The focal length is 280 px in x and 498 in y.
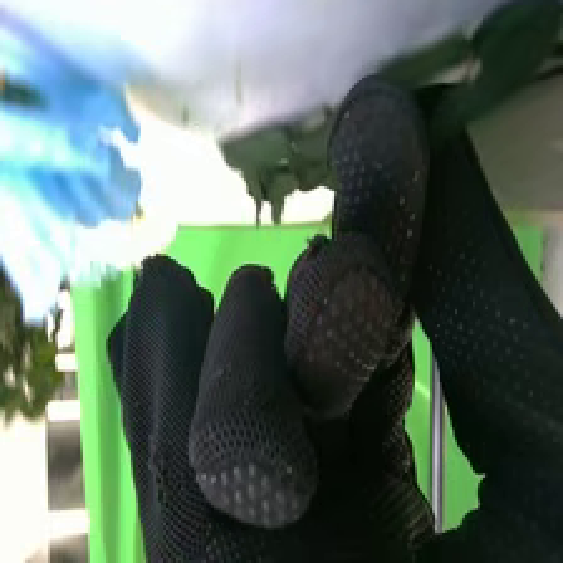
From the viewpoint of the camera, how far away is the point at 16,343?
2350mm

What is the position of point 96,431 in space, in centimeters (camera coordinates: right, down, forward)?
(-78.1, 35.5, 117.3)

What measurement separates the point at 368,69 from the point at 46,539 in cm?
434.4

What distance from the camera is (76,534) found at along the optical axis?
10.416ft

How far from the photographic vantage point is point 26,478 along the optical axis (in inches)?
110.20

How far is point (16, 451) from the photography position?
267.9 centimetres

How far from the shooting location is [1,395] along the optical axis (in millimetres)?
2328

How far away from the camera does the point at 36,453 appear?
293.7 cm

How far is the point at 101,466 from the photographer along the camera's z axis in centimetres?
118.5

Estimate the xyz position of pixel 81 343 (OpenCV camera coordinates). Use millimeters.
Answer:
(-836, 147, 1161)

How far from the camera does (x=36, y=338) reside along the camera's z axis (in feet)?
7.872

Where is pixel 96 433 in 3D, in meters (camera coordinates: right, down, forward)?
(-0.781, 0.361, 1.173)

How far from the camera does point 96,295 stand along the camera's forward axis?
1161 millimetres
